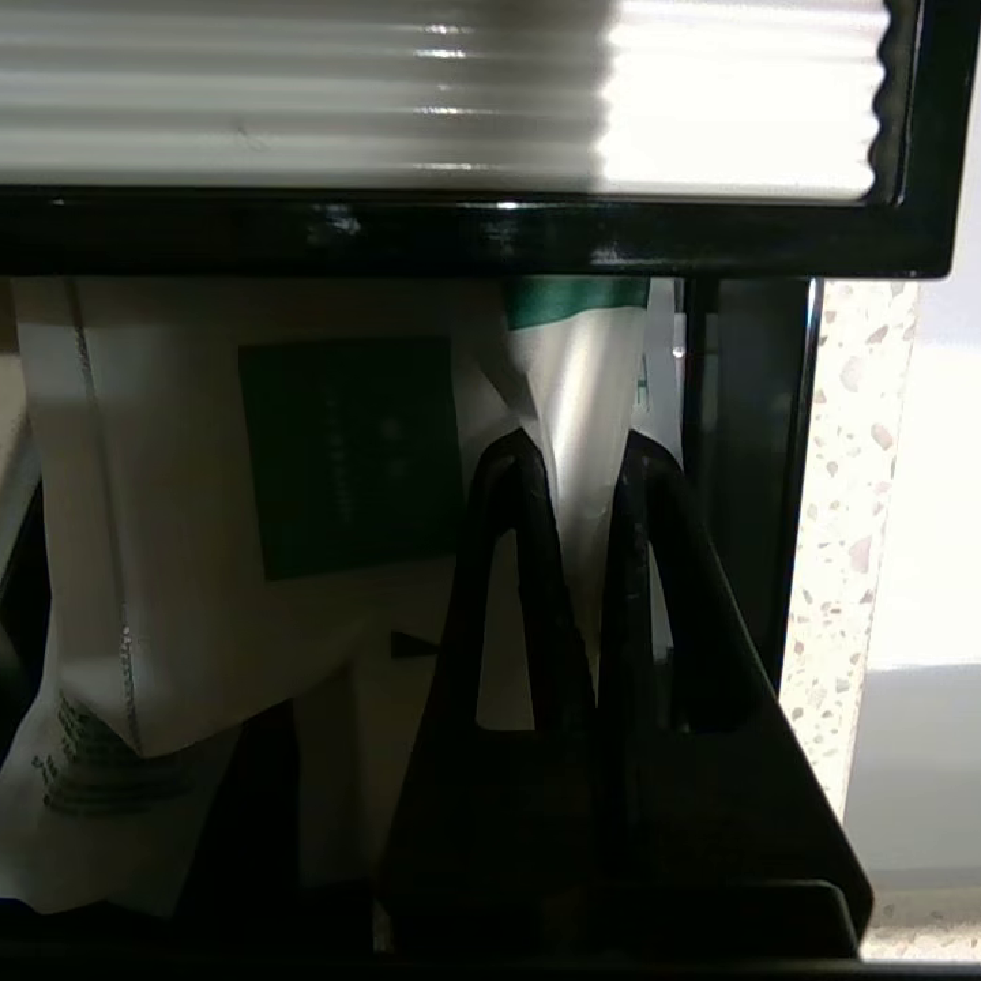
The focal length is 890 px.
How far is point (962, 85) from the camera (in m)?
0.09
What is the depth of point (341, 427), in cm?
12.1
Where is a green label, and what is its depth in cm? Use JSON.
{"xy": [352, 413], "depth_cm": 12.1}
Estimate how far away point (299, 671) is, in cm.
13.3
